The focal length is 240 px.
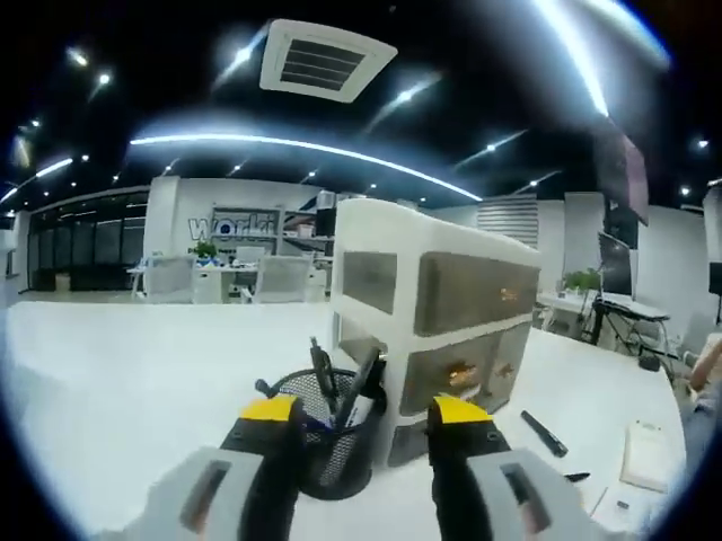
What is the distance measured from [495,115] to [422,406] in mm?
3219

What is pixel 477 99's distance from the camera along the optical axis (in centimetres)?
181.7

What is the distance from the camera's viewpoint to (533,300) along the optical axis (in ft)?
0.839

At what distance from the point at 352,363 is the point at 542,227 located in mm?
5140

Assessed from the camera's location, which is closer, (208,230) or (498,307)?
(498,307)

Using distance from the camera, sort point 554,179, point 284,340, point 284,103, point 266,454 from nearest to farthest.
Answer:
point 266,454
point 284,340
point 284,103
point 554,179

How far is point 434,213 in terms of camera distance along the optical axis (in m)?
5.681

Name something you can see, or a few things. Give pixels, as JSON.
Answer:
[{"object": "square white air-conditioning vent", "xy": [327, 59]}, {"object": "black mesh pen cup", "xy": [327, 434]}, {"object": "broad white desk", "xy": [124, 384]}]

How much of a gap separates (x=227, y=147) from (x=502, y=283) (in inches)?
175.65

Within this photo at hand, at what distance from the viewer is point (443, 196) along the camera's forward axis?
527.2cm

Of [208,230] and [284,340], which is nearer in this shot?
[284,340]

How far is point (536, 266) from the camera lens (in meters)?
0.246

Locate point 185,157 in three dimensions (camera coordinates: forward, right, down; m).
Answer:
(2.979, -3.356, -2.403)

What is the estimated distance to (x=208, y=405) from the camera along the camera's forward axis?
0.236 m

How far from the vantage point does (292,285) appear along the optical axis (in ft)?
6.128

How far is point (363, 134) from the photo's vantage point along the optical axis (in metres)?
2.968

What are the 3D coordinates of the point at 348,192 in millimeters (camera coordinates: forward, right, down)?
(5332, -424, -2228)

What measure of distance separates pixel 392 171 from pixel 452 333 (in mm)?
4790
